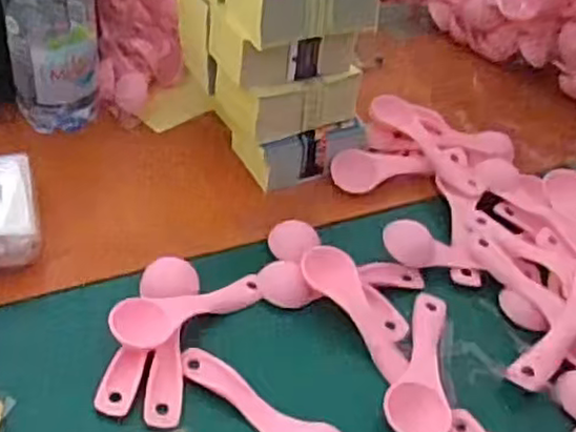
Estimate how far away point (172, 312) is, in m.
0.428
